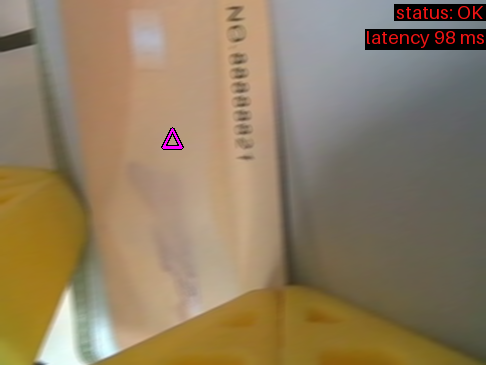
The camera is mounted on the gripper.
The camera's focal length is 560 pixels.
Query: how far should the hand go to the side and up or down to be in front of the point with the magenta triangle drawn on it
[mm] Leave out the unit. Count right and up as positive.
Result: -20, 23
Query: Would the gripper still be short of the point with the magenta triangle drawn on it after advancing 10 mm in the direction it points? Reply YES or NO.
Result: YES
